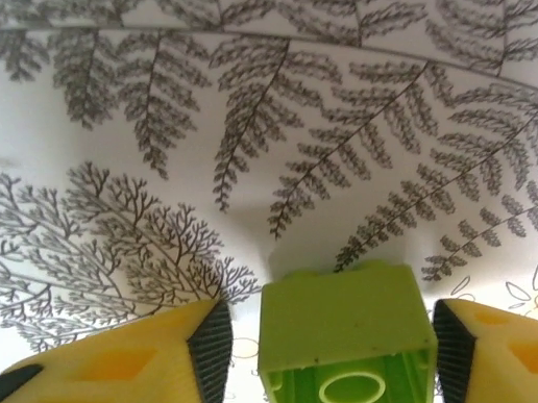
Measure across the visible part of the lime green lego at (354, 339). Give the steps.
Actual span ≈ 3.0 cm
Edge pixels: (260, 339), (436, 339)
Span in the image = 436 − 260 = 176 px
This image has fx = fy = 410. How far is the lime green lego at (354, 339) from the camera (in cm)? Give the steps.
Depth = focal length × actual span ÷ span in the image = 410 × 3.0 ÷ 176 = 7.0 cm
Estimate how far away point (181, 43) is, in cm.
6.2
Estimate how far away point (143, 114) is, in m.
0.068
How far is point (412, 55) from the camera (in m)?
0.066
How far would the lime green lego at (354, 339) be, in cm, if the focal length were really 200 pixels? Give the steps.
Depth = focal length × actual span ÷ span in the image = 200 × 3.0 ÷ 176 = 3.4 cm
